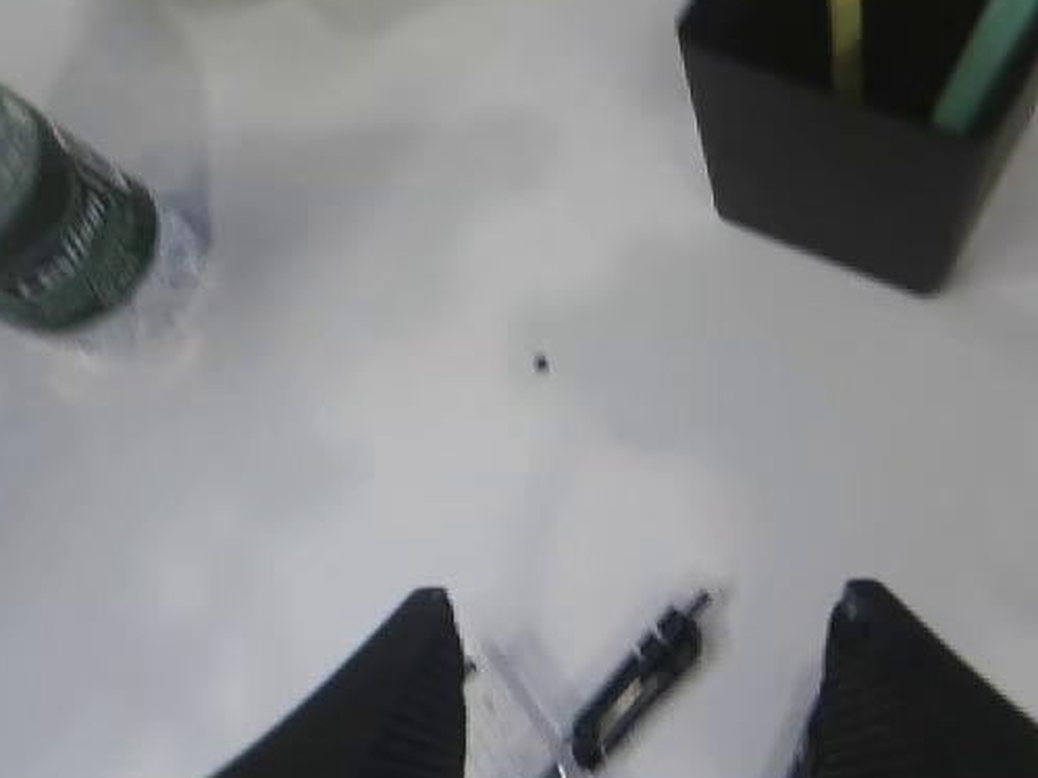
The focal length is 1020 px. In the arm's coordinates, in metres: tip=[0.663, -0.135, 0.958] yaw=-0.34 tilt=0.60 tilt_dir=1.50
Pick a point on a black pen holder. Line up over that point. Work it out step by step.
Black pen holder: pixel (849, 148)
Where the gripper would land: (734, 580)
Offset right in the image ~ 0.033 m
Offset up in the image ~ 0.096 m
Image right, in the arm's axes = (cos(yaw), sin(yaw)) = (cos(-0.34), sin(-0.34)) = (0.943, -0.333)
Image up, in the arm's axes = (-sin(yaw), cos(yaw)) = (0.333, 0.943)
Move = offset right * image right + offset up * image up = 0.033 * (0.943, -0.333) + 0.096 * (0.333, 0.943) = (0.063, 0.080) m
Target = tip + move = (0.663, -0.135) + (0.063, 0.080) = (0.726, -0.055) m
Distance to move = sqrt(0.063**2 + 0.080**2) = 0.102 m
Lined up already (within 0.02 m)? 0.102 >= 0.02, so no
